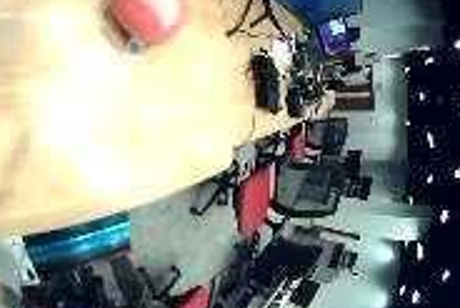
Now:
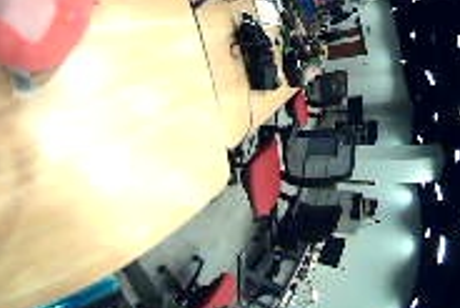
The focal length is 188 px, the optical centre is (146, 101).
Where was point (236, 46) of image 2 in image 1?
[251, 71]
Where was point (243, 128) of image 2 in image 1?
[245, 133]
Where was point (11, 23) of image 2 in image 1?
[158, 16]
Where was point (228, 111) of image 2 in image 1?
[237, 116]
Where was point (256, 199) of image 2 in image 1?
[243, 218]
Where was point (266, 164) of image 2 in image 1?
[258, 186]
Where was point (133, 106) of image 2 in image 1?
[184, 86]
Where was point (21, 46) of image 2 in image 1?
[158, 28]
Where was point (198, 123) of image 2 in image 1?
[218, 112]
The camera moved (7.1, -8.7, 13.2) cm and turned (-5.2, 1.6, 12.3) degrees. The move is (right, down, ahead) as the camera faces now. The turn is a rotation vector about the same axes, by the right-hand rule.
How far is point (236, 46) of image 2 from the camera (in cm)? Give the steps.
Match in image 1: (251, 71)
Lens distortion: too large to triangulate
Depth by eye ~ 48.0 cm
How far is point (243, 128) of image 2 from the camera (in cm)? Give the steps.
Match in image 1: (245, 133)
Lens distortion: too large to triangulate
Depth by eye ~ 46.7 cm
